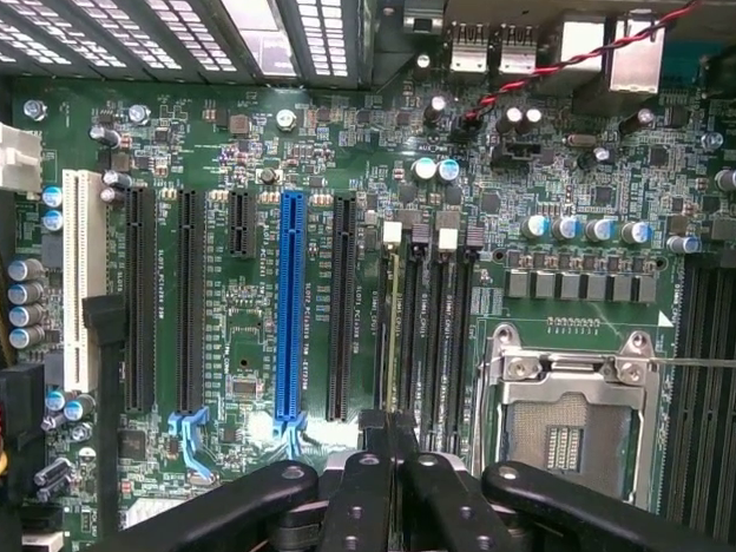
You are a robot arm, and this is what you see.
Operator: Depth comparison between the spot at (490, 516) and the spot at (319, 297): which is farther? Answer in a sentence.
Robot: I think the spot at (319, 297).
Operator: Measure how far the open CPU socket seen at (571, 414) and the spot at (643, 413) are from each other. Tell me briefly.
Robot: Around 3.1 centimetres.
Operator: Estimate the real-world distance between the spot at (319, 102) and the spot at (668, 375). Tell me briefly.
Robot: 18.3 centimetres
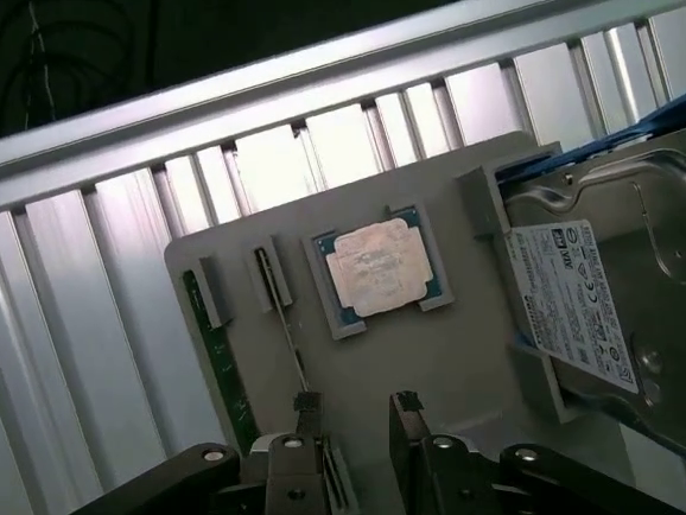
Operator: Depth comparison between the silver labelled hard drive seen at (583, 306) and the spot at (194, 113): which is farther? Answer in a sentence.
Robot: I think the spot at (194, 113).
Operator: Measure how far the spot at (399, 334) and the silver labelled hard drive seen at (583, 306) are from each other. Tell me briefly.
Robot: Around 9.7 centimetres.
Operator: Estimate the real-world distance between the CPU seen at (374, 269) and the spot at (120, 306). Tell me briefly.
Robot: 13.8 centimetres
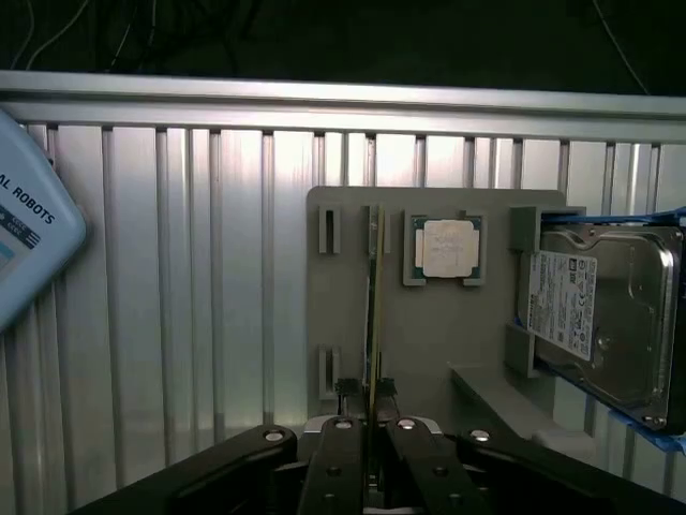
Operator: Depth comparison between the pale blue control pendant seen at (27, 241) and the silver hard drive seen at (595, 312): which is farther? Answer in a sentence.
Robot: I think the pale blue control pendant.
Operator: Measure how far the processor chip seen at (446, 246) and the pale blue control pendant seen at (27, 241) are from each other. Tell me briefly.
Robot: Around 29.5 centimetres.
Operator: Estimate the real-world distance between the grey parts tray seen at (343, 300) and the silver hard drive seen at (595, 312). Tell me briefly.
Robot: 16.9 centimetres
